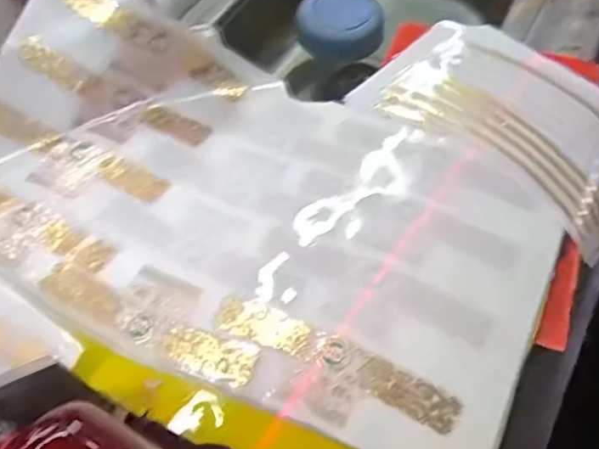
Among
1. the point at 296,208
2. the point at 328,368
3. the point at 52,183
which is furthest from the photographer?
the point at 52,183

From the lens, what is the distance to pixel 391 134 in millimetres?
521

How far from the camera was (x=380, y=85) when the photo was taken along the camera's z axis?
0.565 m

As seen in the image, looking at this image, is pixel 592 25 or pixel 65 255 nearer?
pixel 65 255

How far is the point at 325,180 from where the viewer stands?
49.3 cm

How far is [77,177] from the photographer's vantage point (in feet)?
1.760

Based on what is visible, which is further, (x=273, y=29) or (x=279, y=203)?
(x=273, y=29)

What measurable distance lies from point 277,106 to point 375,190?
140mm

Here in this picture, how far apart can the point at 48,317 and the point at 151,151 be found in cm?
17.1

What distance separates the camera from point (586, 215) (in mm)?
468

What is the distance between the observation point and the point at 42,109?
1.805 feet

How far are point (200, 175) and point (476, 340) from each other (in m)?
0.273

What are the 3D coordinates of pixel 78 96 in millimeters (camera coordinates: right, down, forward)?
(-204, -119, 547)

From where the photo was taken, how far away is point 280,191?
49.3 cm

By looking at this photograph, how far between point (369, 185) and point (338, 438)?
0.204 metres

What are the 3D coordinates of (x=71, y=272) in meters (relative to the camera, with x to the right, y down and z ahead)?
(-0.183, 0.038, 0.481)

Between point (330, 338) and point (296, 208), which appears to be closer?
point (330, 338)

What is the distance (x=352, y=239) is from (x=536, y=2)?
386 mm

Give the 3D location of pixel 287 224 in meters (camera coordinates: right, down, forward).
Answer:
(-0.009, 0.000, 0.475)

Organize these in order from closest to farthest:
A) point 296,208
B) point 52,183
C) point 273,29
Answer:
point 296,208, point 52,183, point 273,29

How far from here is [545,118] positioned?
1.711 ft

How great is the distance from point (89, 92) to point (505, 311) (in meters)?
0.413

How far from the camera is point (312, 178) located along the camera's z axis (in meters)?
0.496
